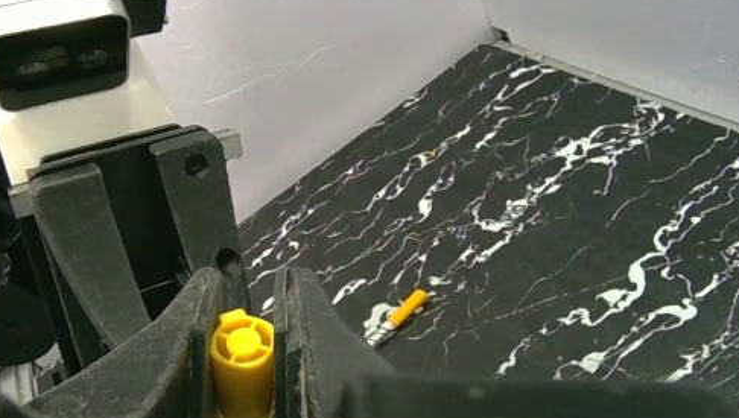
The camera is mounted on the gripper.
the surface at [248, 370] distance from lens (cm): 11
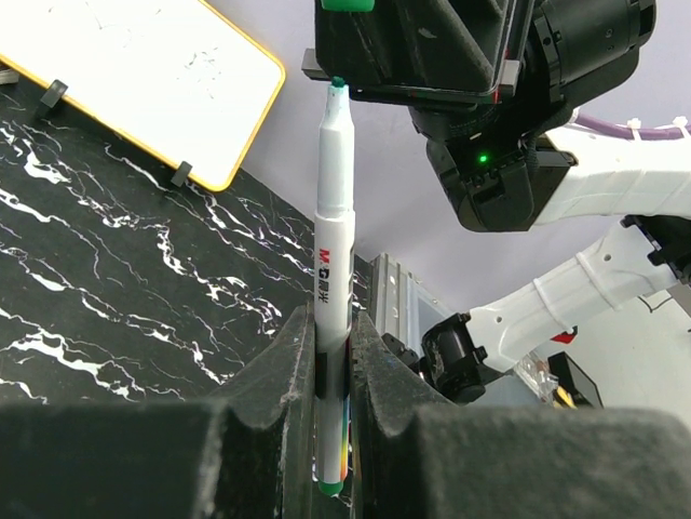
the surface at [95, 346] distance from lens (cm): 37
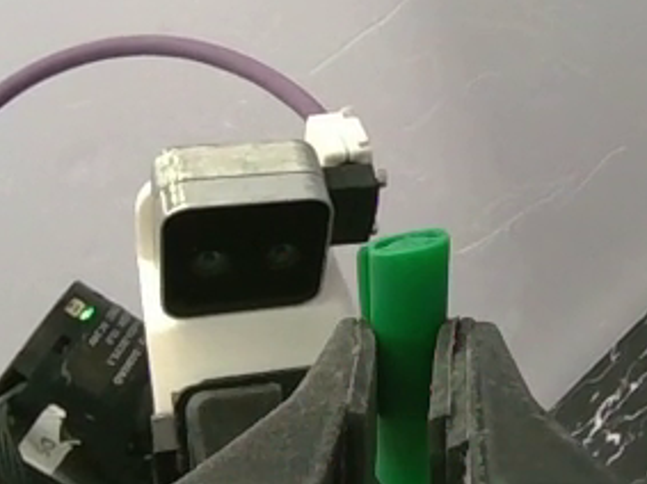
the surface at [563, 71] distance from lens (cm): 78
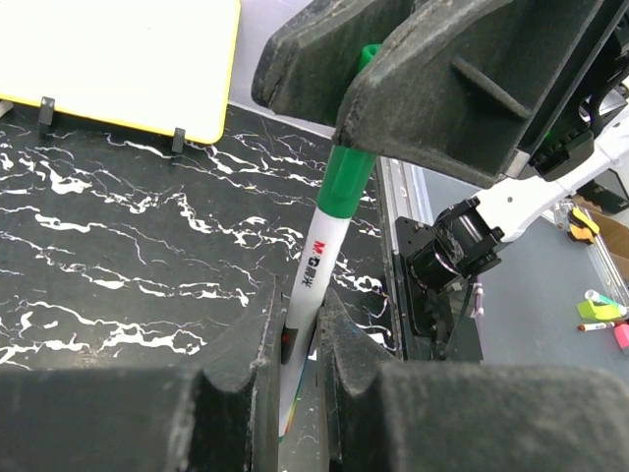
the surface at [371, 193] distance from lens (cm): 68
